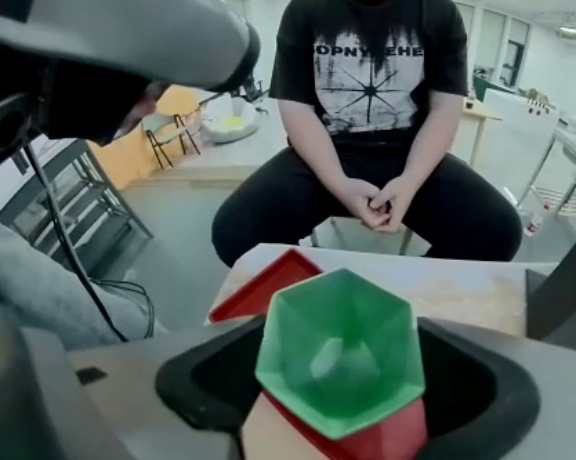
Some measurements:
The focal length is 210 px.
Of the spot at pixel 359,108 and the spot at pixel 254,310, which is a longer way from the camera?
the spot at pixel 359,108
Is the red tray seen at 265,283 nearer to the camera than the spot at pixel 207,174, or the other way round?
the red tray seen at 265,283
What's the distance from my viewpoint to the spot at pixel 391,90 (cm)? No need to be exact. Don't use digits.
thirty-four centimetres
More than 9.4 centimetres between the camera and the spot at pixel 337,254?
yes
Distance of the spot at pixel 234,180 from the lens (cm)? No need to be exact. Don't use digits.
one hundred ninety-one centimetres
